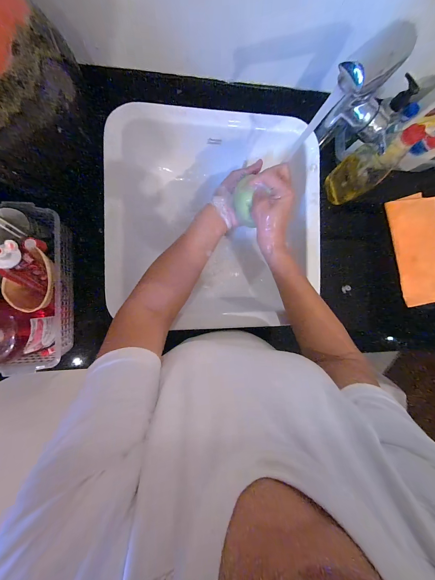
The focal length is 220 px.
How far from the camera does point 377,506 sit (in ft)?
0.514

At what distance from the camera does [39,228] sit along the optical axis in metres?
0.396

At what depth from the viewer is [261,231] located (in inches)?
13.15

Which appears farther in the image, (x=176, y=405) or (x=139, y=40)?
(x=139, y=40)

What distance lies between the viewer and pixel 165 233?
504 millimetres

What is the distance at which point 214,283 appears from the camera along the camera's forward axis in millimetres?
498

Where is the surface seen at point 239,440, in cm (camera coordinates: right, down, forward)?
(1.8, 12.6, 18.5)

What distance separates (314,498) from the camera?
0.159 meters

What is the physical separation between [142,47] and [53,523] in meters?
0.634

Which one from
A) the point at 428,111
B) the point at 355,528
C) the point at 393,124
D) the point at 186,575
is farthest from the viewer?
the point at 393,124

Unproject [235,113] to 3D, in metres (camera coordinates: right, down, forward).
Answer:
(0.034, -0.328, 0.411)

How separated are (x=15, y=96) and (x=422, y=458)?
55.2 centimetres

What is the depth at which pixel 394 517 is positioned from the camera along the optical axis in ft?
0.502

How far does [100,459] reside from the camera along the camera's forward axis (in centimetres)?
15.6

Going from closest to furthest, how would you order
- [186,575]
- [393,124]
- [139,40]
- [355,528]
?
[186,575], [355,528], [139,40], [393,124]

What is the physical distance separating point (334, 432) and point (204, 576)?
0.466 feet

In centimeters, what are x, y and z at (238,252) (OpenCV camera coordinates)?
(4.7, -8.6, 50.3)

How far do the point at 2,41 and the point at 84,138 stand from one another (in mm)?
146

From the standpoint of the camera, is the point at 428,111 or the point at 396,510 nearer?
the point at 396,510

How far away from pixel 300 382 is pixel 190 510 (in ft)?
0.535

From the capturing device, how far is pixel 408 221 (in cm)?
60.9

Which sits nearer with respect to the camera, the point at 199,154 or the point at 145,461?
the point at 145,461
